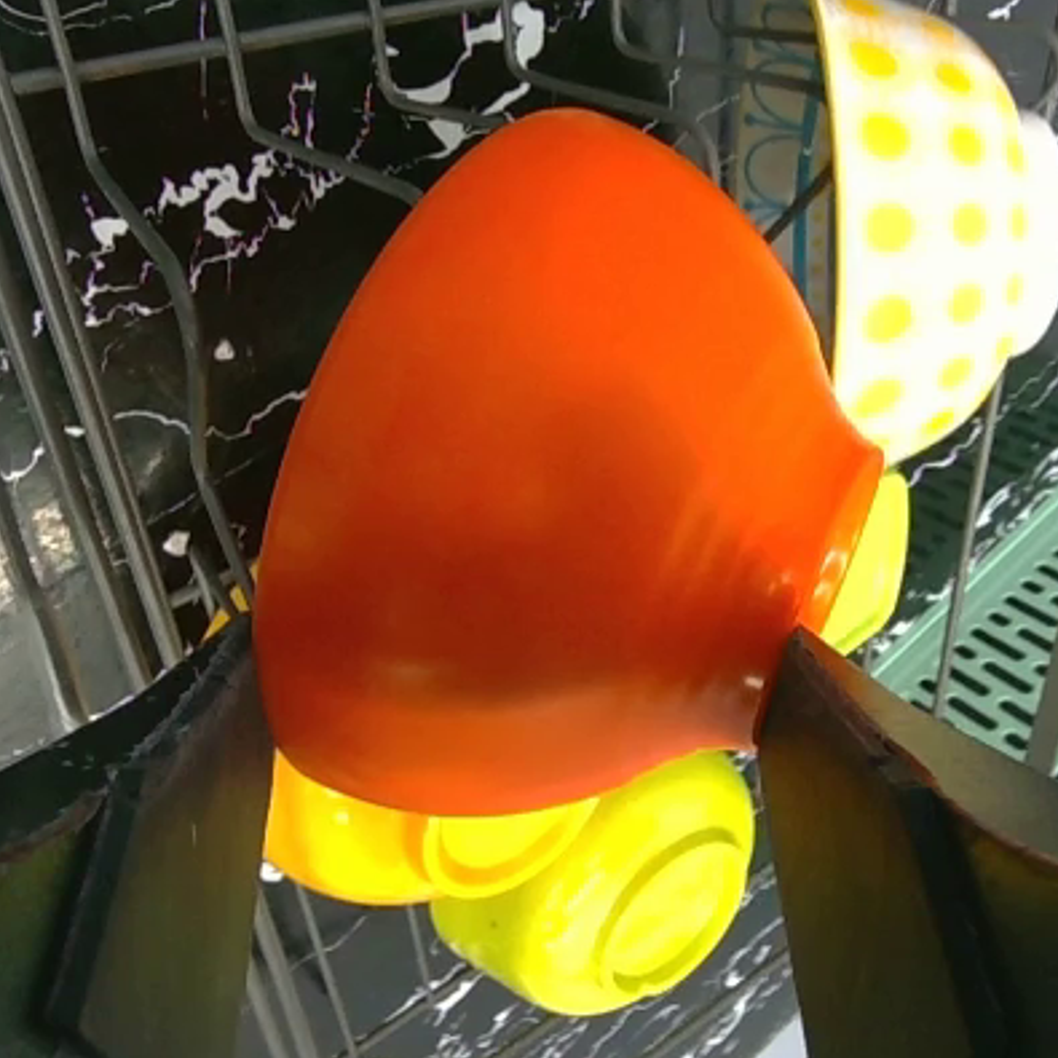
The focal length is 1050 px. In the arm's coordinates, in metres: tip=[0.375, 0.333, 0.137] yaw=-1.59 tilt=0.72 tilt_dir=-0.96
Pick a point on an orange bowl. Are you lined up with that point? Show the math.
Orange bowl: pixel (574, 486)
Spot straight below the gripper: (523, 635)
Error right in the image: about -0.002 m
Error up in the image: about 0.029 m
Image right, in the arm's axes = (cos(yaw), sin(yaw)) = (cos(-1.59), sin(-1.59)) = (-0.019, -1.000)
Image up, in the arm's axes = (-sin(yaw), cos(yaw)) = (1.000, -0.019)
Move = error right * image right + error up * image up = -0.002 * (-0.019, -1.000) + 0.029 * (1.000, -0.019) = (0.029, 0.001) m
Goal = tip + move = (0.375, 0.333) + (0.029, 0.001) = (0.404, 0.334) m
Distance to move = sqrt(0.029^2 + 0.001^2) = 0.029 m
Lined up (within 0.02 m)? 0.029 >= 0.02, so no
